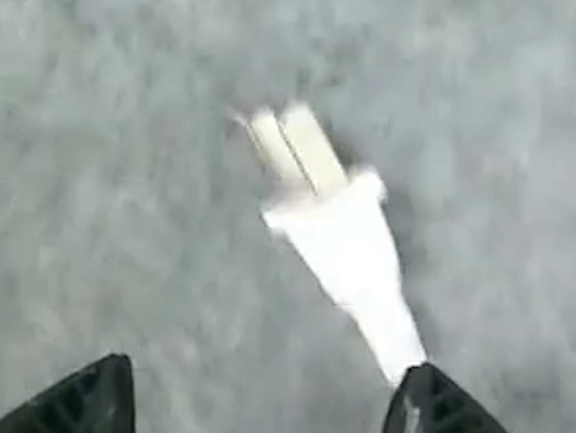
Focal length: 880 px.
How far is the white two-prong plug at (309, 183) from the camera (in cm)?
17.0
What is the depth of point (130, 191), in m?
0.170
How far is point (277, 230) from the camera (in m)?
0.168
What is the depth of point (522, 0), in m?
0.145
